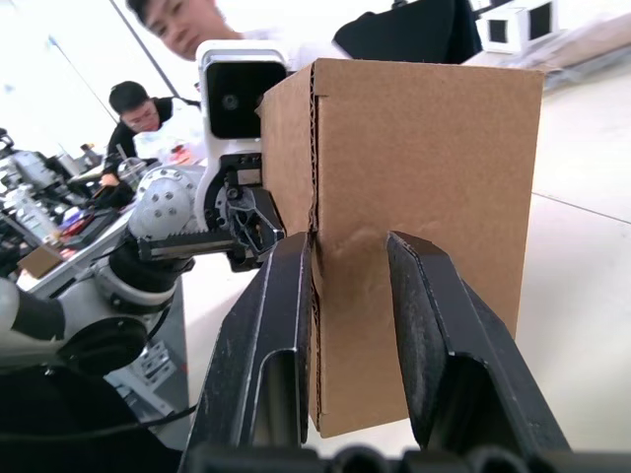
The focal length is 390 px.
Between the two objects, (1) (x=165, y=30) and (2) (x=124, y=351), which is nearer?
(2) (x=124, y=351)

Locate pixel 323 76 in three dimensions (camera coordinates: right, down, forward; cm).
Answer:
(0.3, -3.7, 9.1)

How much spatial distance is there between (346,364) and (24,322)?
276 millimetres

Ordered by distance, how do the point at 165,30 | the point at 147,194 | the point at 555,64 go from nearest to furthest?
the point at 147,194 < the point at 555,64 < the point at 165,30

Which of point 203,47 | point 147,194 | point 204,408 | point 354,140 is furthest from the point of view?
point 147,194

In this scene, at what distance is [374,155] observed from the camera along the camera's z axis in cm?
9.8

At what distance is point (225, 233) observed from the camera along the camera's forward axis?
0.199m

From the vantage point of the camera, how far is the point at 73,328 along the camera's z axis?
0.302m

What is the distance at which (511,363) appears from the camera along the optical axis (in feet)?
0.197

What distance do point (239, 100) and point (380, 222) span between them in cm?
12.2

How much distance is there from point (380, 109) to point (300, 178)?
0.095ft

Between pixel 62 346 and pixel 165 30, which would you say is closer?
pixel 62 346

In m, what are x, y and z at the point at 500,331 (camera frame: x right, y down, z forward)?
(0.031, 0.016, 0.063)

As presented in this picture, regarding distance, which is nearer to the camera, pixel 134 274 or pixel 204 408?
pixel 204 408

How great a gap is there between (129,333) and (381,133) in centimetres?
29.8

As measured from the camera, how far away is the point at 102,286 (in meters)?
0.306

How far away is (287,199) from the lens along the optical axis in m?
0.128

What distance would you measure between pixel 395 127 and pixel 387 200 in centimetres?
1.9

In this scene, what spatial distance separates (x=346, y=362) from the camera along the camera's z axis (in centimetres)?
11.2

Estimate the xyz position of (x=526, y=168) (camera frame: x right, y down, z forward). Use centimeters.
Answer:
(6.4, -1.9, 11.3)

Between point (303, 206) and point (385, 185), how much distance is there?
24 mm

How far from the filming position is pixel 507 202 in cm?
11.4

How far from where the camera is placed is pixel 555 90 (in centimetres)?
46.1
